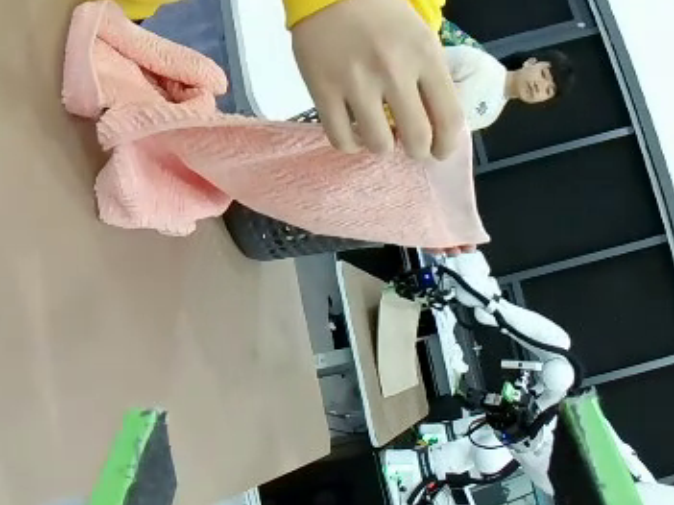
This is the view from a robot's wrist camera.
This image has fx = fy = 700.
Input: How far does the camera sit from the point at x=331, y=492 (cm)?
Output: Somewhere near 210.9 centimetres.
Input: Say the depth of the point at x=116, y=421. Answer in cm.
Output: Estimated at 63.1 centimetres.
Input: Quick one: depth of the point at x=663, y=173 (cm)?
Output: Somewhere near 402.3 centimetres.
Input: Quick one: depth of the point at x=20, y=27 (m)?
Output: Somewhere near 0.609 metres.
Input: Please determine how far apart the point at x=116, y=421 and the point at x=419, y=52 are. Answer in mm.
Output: It comes to 434 millimetres.
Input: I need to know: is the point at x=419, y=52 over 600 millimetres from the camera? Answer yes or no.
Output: No.
